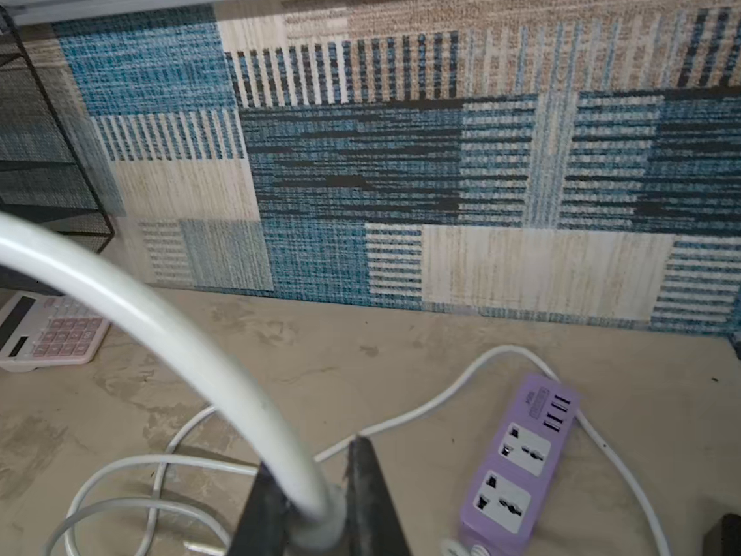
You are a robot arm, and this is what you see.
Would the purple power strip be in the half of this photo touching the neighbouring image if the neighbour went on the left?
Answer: no
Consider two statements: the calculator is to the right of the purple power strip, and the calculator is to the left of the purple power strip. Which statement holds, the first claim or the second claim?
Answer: the second claim
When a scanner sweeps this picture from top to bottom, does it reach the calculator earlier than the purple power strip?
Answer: yes
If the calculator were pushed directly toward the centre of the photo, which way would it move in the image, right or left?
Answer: right
